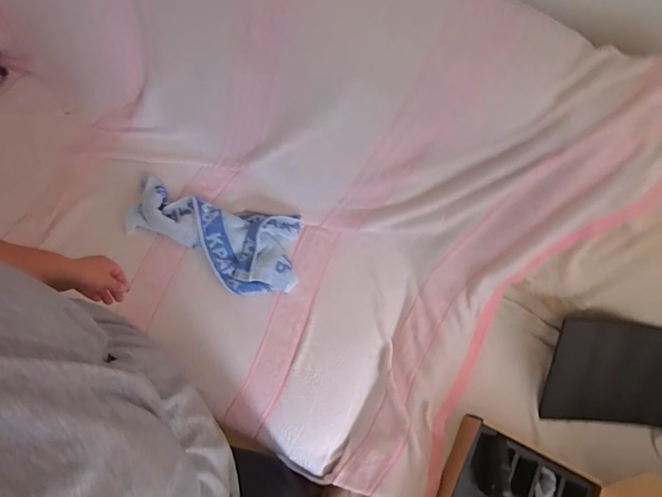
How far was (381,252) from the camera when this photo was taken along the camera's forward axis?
0.963 metres

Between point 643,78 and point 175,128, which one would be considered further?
point 175,128

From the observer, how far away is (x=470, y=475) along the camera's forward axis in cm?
81.2

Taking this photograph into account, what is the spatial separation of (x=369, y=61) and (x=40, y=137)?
2.851 ft

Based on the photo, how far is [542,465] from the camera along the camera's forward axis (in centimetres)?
78.4

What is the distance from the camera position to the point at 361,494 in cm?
81.4

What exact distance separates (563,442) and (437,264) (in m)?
0.459

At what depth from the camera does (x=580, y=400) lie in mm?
871

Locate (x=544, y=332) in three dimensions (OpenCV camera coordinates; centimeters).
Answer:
(48.1, 18.8, 90.1)

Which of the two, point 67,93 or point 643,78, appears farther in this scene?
point 67,93

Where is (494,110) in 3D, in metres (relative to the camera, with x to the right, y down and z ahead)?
(0.257, -0.218, 0.631)

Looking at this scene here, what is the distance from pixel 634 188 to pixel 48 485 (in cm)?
72.5

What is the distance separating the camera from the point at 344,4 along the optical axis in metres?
0.599

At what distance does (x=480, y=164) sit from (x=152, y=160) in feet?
2.472

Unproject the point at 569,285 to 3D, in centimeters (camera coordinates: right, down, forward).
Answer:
(47.5, 7.5, 79.7)

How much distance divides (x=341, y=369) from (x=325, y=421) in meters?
0.113

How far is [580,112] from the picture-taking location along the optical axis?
0.565m

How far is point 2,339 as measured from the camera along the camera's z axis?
0.729 feet

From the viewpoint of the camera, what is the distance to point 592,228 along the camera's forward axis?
673mm

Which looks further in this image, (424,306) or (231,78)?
(424,306)

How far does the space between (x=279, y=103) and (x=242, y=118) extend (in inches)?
4.62

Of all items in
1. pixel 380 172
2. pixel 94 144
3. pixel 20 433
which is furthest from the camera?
pixel 94 144

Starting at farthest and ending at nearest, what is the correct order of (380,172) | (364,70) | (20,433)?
(380,172) → (364,70) → (20,433)
